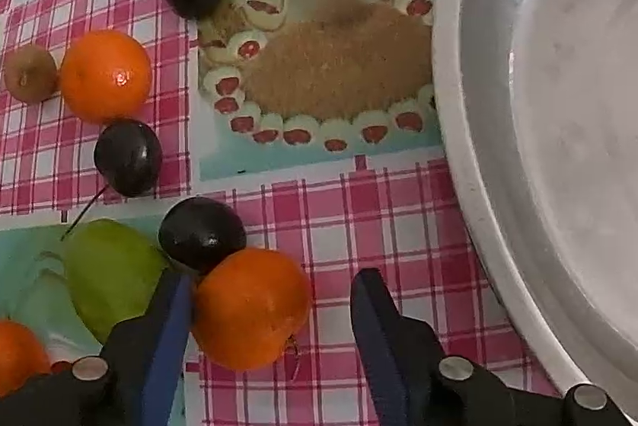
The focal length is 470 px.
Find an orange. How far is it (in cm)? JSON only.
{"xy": [106, 68], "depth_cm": 15.8}
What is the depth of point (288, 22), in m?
0.171
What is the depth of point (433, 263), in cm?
13.4
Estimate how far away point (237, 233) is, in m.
0.143
